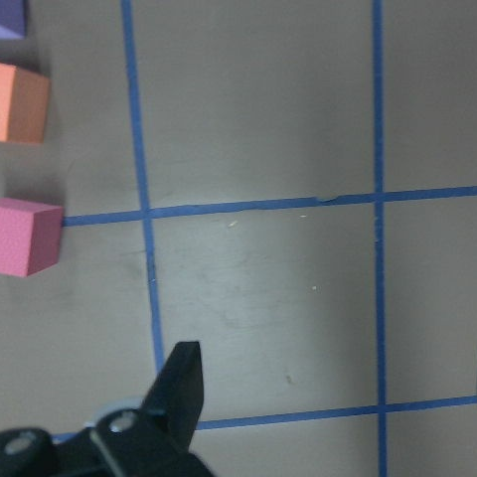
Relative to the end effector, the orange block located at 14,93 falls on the left.
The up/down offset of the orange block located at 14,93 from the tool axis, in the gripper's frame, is 10.9 centimeters up.
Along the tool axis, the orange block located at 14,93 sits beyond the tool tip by 26.1 centimeters.
